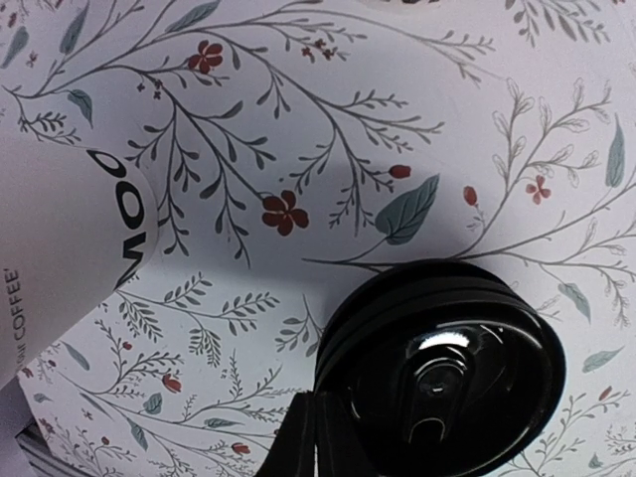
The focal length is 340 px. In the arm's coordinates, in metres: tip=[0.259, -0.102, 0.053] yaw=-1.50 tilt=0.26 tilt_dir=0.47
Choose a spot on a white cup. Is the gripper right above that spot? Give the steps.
White cup: pixel (78, 209)
Going straight down, the gripper lands at: (329, 329)
Error right in the picture: about -0.073 m
Error up in the picture: about 0.060 m
Picture right, in the arm's axes = (cos(yaw), sin(yaw)) = (cos(-1.50), sin(-1.50)) = (0.071, -0.997)
Picture up, in the arm's axes = (-sin(yaw), cos(yaw)) = (0.997, 0.071)
Move = error right * picture right + error up * picture up = -0.073 * (0.071, -0.997) + 0.060 * (0.997, 0.071) = (0.055, 0.077) m
Goal = tip + move = (0.259, -0.102) + (0.055, 0.077) = (0.314, -0.025) m
Distance to move = sqrt(0.055^2 + 0.077^2) = 0.095 m
Lined up (within 0.02 m)? 0.095 >= 0.02, so no
